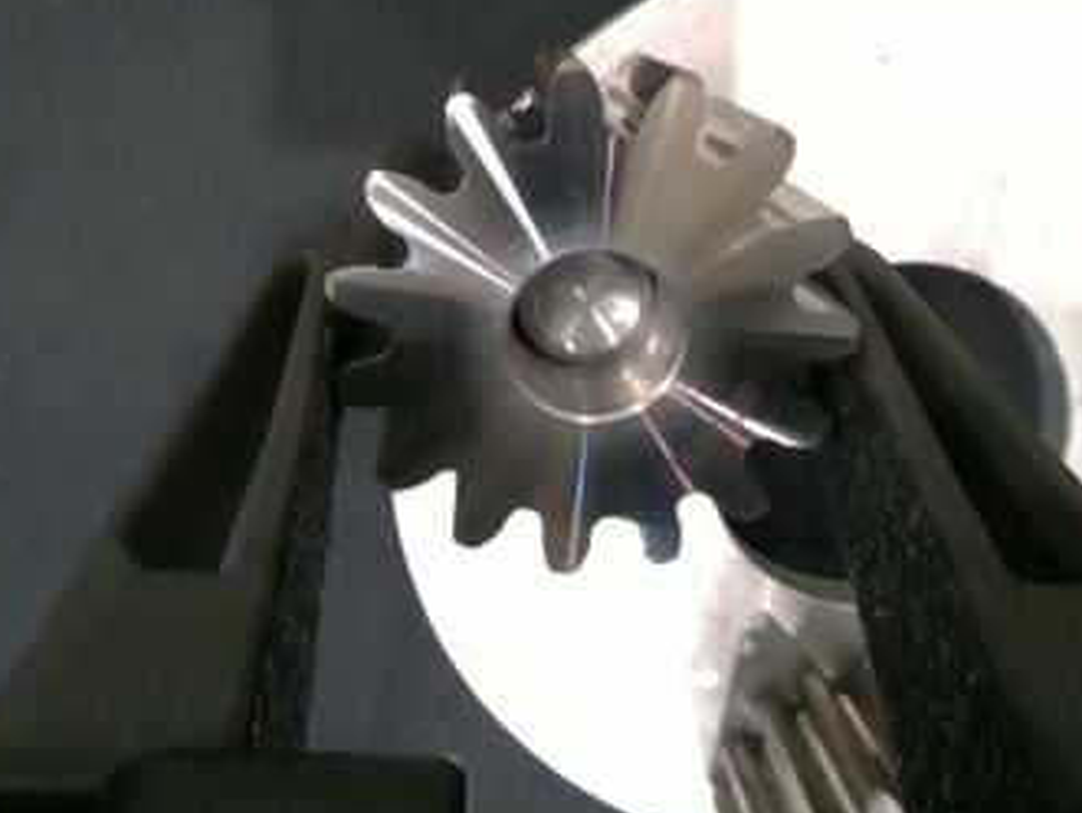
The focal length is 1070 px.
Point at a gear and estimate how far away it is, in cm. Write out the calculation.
Location: (608, 322)
Edges: (567, 64), (616, 517)
Apparent size = sqrt((616 - 567)**2 + (517 - 64)**2) = 456 px
True size ~ 4.4 cm
Depth = focal length * true size / apparent size = 1070 * 4.4 / 456 = 10.3 cm
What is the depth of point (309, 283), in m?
0.104
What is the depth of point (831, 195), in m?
0.140
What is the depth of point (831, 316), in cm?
10.2
